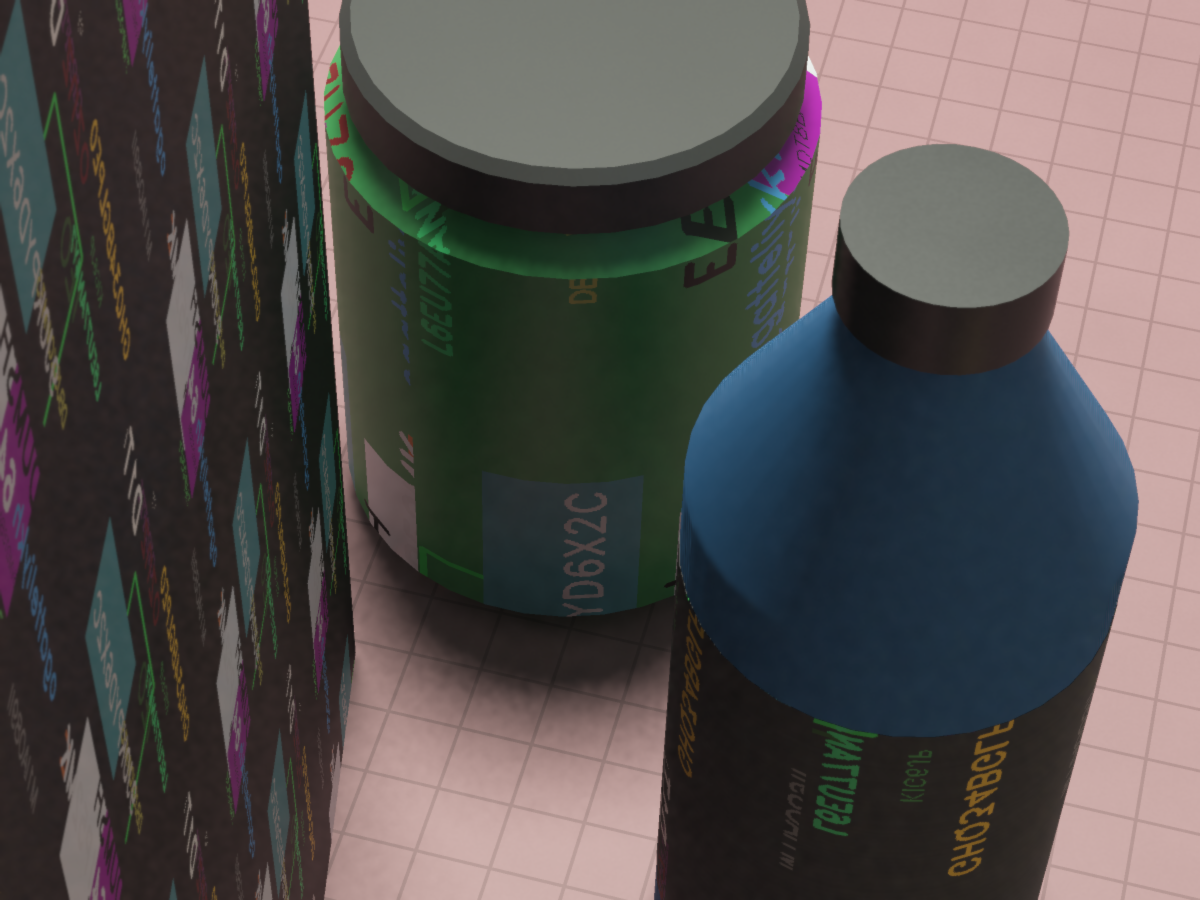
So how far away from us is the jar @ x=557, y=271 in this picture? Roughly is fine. Depth: 467 mm.
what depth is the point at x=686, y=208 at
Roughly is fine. Its depth is about 466 mm.
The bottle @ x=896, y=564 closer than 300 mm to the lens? No
